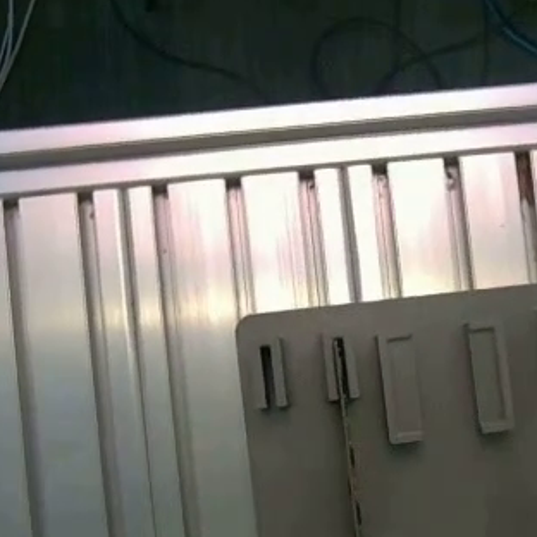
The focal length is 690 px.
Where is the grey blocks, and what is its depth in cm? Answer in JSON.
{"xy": [400, 389], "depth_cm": 34.9}
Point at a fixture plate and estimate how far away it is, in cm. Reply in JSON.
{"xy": [486, 515], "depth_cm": 35.7}
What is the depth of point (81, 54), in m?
1.202
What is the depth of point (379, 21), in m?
1.222
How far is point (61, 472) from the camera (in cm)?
35.8
